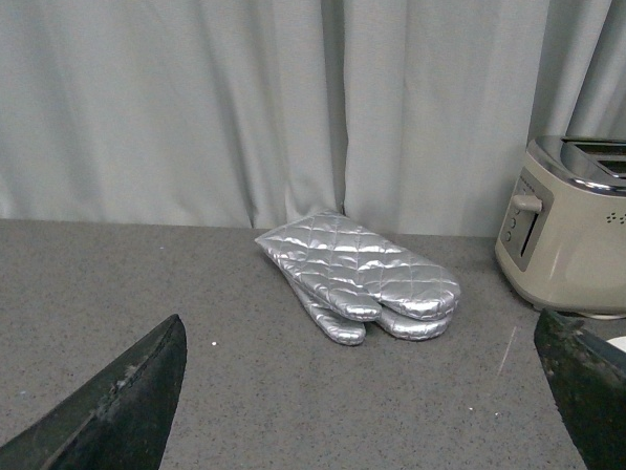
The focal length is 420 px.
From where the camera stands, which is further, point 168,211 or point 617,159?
point 168,211

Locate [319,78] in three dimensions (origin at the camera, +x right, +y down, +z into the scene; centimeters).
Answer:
(0.9, -21.0, 56.6)

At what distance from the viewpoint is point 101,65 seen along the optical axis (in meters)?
0.581

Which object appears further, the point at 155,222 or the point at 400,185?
the point at 155,222

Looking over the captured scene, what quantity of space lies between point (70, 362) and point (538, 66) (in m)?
0.668

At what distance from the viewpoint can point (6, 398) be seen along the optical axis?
40.7 cm

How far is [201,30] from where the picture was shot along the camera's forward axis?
0.552 meters

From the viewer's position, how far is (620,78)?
570 mm

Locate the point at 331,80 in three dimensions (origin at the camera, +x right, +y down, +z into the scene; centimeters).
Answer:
(2.6, -21.4, 58.5)

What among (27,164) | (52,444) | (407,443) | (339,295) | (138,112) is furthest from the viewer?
(27,164)

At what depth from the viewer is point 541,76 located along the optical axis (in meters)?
0.574

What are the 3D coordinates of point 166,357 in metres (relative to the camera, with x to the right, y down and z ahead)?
(-0.030, 0.025, 0.085)

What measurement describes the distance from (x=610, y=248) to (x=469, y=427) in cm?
26.1

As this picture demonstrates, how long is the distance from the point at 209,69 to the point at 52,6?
0.208 meters

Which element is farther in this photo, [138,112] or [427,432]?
[138,112]

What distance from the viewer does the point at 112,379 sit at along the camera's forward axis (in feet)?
0.242

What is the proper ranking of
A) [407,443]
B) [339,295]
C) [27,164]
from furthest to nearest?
[27,164] → [339,295] → [407,443]

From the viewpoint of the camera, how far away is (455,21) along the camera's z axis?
0.535 metres

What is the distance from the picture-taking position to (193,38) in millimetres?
553

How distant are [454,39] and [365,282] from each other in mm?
336

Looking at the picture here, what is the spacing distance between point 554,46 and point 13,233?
848 mm

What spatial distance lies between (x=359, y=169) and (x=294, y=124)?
115mm

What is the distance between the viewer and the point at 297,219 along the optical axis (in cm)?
65.4
